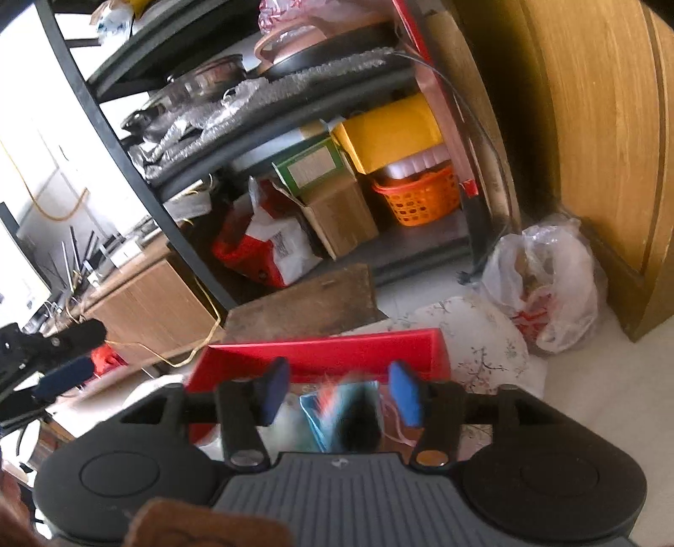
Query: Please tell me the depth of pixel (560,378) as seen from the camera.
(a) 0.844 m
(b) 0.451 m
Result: (b)
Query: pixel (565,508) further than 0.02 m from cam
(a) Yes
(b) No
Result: (a)
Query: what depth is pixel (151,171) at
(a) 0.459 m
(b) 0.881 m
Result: (a)
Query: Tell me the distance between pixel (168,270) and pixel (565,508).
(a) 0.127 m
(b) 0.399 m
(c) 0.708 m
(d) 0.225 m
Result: (c)
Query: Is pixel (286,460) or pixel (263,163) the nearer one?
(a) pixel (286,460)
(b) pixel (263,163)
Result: (a)
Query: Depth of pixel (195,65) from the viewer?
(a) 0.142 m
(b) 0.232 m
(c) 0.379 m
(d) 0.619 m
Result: (d)
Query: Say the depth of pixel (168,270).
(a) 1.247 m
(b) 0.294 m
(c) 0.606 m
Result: (c)
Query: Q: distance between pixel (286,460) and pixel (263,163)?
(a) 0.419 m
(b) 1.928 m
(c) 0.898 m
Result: (c)
